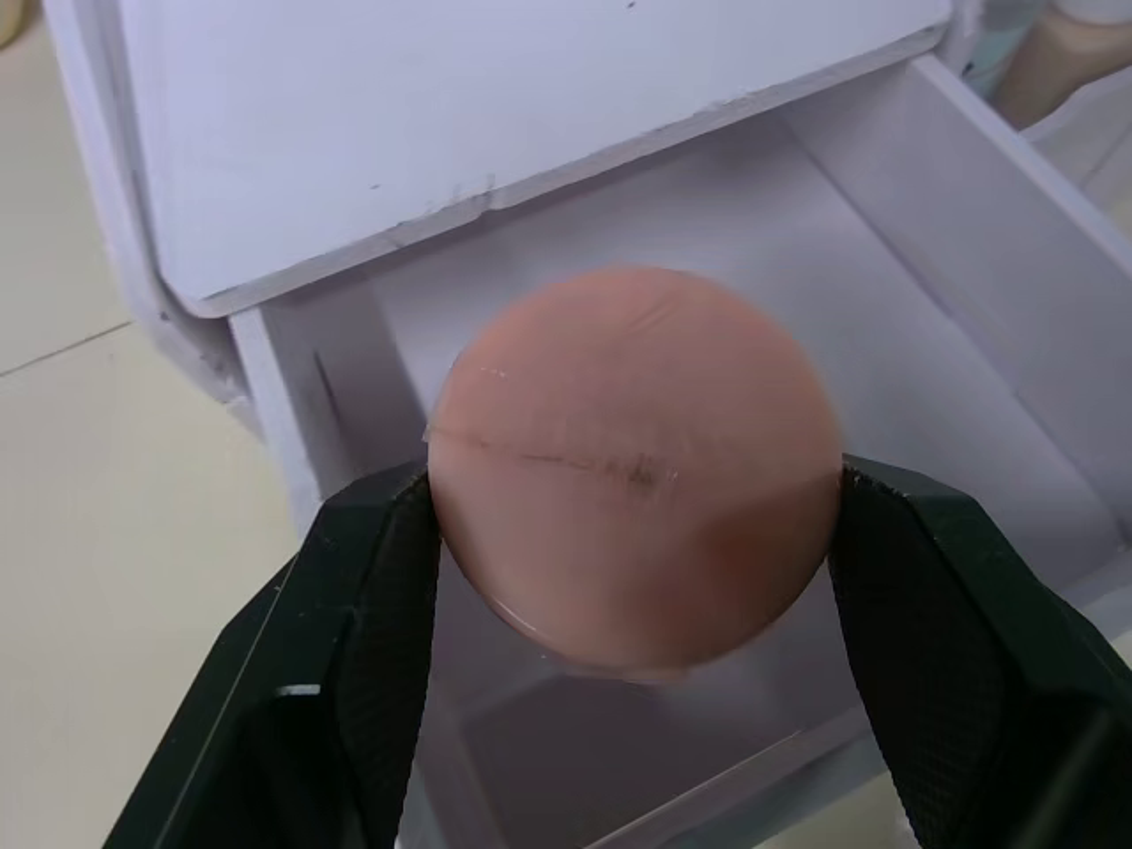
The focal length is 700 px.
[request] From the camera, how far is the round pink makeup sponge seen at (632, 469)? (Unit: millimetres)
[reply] About 92 mm.
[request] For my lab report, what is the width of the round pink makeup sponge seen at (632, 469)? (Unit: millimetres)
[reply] That'd be about 56 mm.
